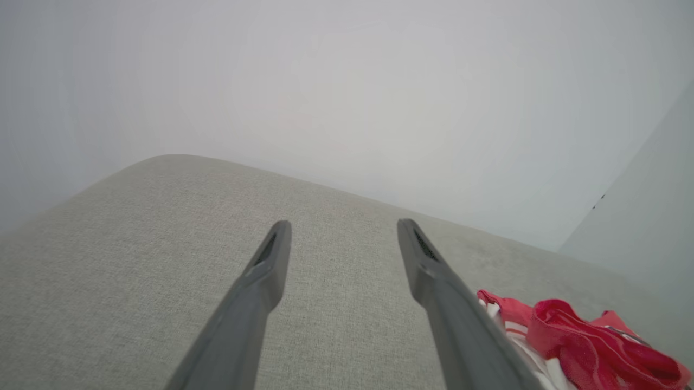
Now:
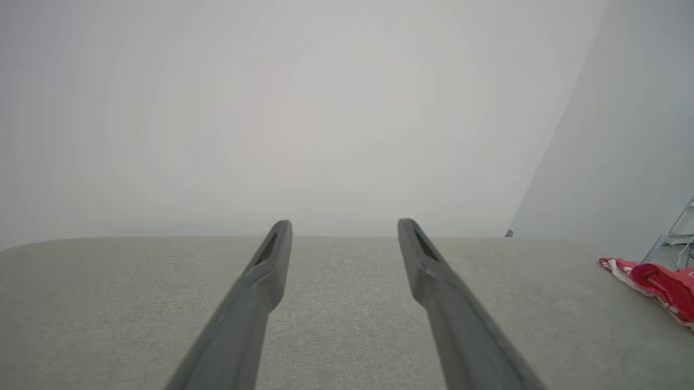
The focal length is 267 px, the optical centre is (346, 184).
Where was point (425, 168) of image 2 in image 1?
[488, 170]
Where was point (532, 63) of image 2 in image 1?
[613, 95]
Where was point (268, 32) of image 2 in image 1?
[388, 33]
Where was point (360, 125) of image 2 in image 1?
[440, 120]
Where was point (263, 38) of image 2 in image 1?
[383, 37]
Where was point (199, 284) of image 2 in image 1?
[311, 202]
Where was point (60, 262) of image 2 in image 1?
[218, 167]
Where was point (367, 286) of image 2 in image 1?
[427, 236]
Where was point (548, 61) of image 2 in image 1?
[629, 97]
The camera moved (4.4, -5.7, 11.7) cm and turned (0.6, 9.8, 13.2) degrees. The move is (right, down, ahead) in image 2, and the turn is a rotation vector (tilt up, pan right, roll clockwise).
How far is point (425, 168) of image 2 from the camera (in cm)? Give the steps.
In image 1: (488, 170)
Lens distortion: small
Without the rotation = (488, 170) rotated by (-0.6, -9.8, -13.2) degrees = (428, 149)
Disparity in y = 149 − 168 = -19 px
Pixels from centre = 149 − 184 = -35 px
Depth = (focal length × move down − pixels from centre × move ahead) / disparity = (267 × (-5.7) − (-35) × 11.7) / (-19) = (-1521.9 − (-409.5)) / (-19) = -1112.4 / (-19) = 58.5 cm
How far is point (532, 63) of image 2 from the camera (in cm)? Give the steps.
In image 1: (613, 95)
Lens distortion: too large to triangulate
Estimated depth ≈ 55.1 cm
